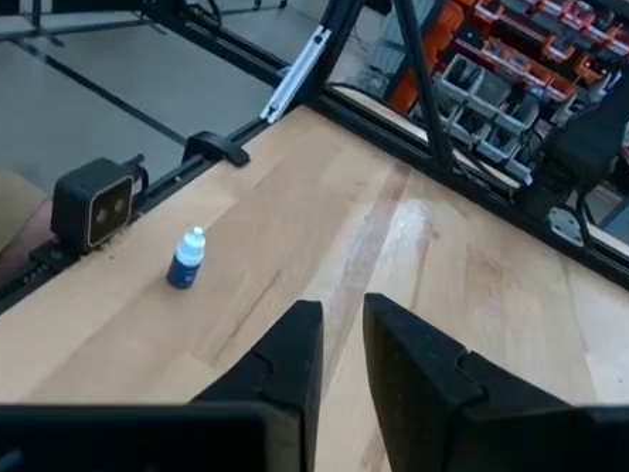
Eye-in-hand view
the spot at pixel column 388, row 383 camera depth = 9 centimetres
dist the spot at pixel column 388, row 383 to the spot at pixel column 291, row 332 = 2 centimetres
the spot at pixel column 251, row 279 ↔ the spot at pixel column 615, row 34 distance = 211 centimetres
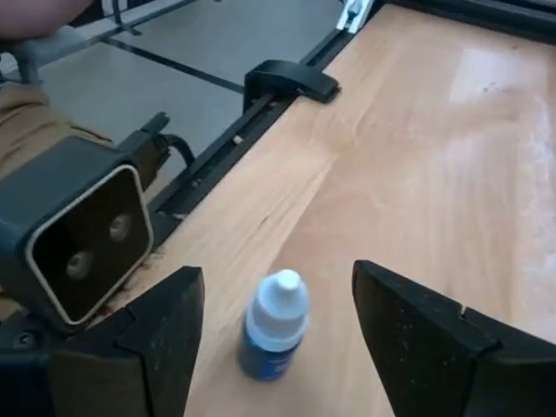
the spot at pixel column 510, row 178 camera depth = 22 centimetres
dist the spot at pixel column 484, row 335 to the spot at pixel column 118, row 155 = 10 centimetres
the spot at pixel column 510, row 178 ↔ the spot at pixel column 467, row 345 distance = 19 centimetres
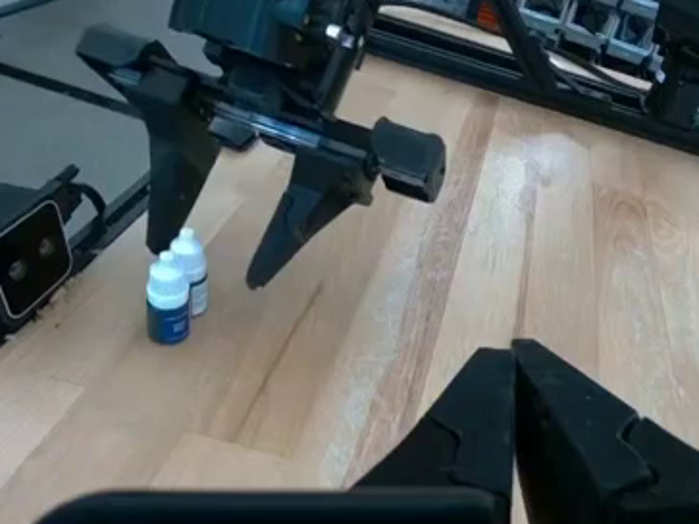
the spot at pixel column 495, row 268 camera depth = 39 centimetres
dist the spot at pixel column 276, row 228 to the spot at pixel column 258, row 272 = 2 centimetres
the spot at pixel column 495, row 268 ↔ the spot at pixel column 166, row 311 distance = 20 centimetres
